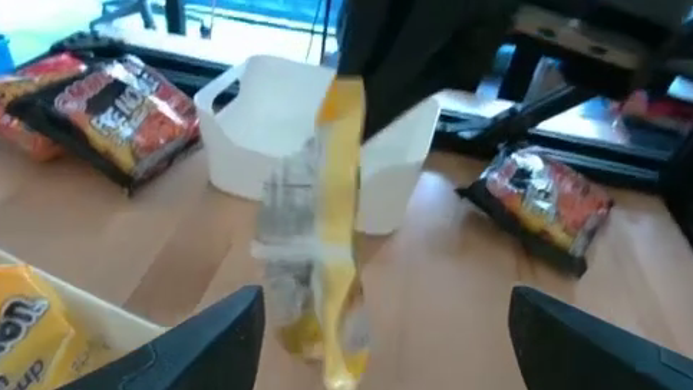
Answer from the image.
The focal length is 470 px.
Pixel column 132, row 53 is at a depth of 0.594 metres.
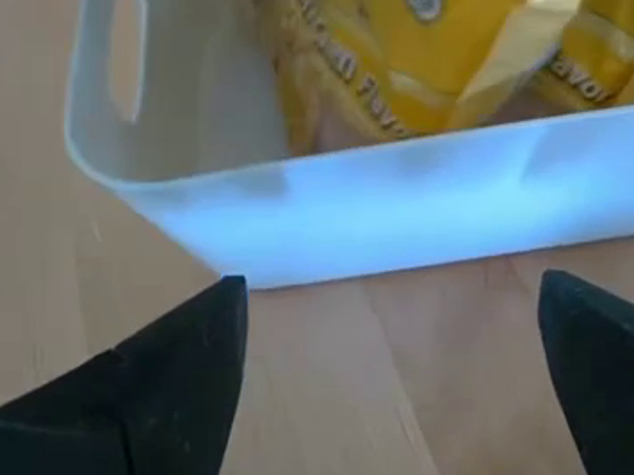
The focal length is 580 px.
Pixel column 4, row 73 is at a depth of 0.259 metres.
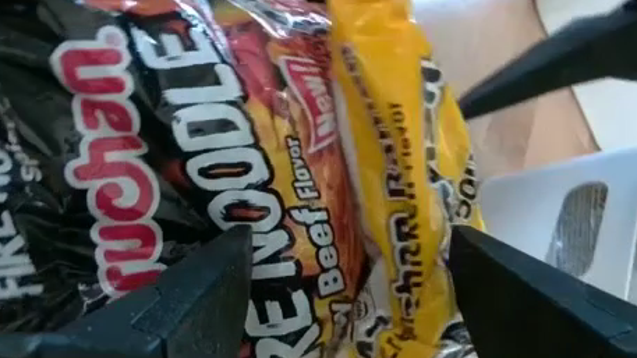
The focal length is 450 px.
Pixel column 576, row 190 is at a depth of 0.220 metres.
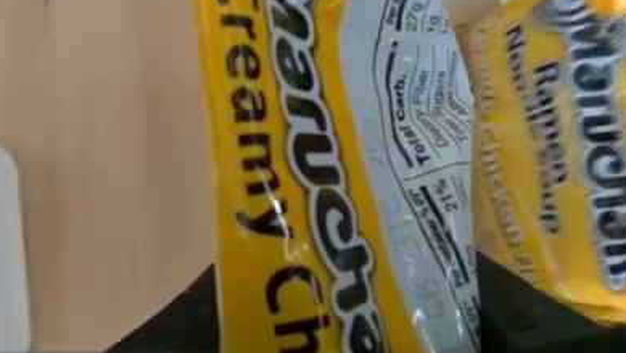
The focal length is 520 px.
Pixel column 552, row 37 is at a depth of 0.170 metres.
